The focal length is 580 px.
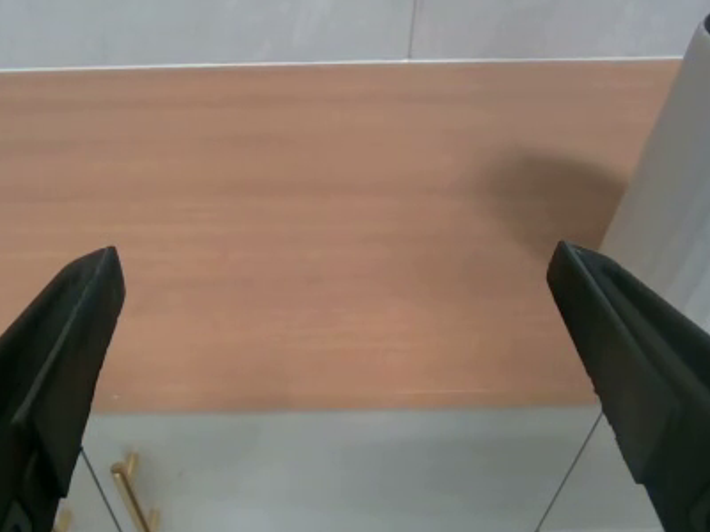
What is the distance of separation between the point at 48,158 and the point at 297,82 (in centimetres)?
32.5

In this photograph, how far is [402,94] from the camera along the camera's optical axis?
0.73 m

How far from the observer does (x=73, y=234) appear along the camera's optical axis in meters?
0.47

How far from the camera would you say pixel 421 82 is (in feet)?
2.51

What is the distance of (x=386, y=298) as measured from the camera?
429 millimetres

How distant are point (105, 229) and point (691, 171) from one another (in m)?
0.43

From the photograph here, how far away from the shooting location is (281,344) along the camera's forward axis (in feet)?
1.27

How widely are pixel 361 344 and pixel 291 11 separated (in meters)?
0.54

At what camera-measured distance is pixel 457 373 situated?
0.38 metres

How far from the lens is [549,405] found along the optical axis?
36.8cm

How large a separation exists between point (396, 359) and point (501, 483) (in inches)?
6.55

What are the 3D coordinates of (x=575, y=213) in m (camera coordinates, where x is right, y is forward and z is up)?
(0.195, 0.536, 0.047)

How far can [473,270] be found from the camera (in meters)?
0.46

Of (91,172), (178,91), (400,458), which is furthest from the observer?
(178,91)

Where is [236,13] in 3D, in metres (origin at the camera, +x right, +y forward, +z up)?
(-0.153, 0.744, 0.328)

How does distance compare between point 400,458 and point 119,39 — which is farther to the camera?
point 119,39

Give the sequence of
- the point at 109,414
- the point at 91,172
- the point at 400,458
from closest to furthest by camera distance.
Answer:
1. the point at 109,414
2. the point at 400,458
3. the point at 91,172

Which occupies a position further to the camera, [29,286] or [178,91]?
[178,91]

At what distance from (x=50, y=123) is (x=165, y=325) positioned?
0.38m

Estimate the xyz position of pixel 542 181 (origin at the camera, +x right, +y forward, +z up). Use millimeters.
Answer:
(179, 579, 81)

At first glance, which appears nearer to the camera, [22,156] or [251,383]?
[251,383]

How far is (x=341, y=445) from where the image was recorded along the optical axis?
0.39 m

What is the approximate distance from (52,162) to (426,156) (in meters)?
0.38
